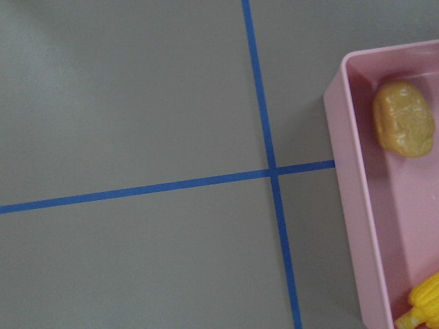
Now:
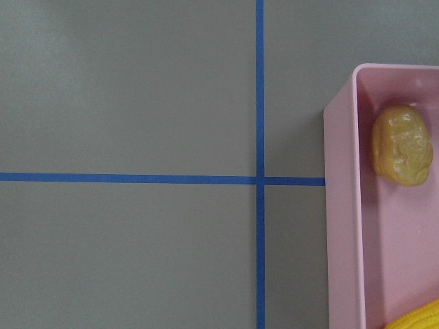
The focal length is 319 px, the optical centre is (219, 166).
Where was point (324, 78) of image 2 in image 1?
[320, 65]
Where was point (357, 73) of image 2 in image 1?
[346, 62]
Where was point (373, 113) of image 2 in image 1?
[372, 90]
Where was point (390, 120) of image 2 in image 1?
[388, 97]
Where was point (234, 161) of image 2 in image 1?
[246, 158]
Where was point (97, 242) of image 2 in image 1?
[135, 249]
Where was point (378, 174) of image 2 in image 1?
[385, 149]
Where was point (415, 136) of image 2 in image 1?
[414, 110]
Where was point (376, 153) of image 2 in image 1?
[380, 130]
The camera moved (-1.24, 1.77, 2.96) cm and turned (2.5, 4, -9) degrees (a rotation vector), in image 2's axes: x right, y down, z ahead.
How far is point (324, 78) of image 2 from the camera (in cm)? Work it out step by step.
Same point in image 1: (320, 65)
Lens distortion: small
Corrected for the turn = (320, 65) rotated by (-2.5, -4, 9) degrees = (308, 97)
Shift in y = 97 - 78 = 19 px
Pixels from centre = 97 - 166 = -69 px
Depth = (focal length · move down - pixels from centre · move ahead) / shift = (319 · 1.77 - (-69) · 2.96) / 19 = (564.63 - (-204.24)) / 19 = 768.87 / 19 = 40.5 cm
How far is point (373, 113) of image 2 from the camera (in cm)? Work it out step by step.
Same point in image 1: (372, 90)
Lens distortion: small
Corrected for the turn = (372, 90) rotated by (-2.5, -4, 9) degrees = (353, 129)
Shift in x = 353 - 373 = -20 px
Pixels from centre = 353 - 219 = 134 px
Depth = (focal length · move right - pixels from centre · move ahead) / shift = (319 · (-1.24) - 134 · 2.96) / (-20) = (-395.56 - 396.64) / (-20) = -792.2 / (-20) = 39.6 cm
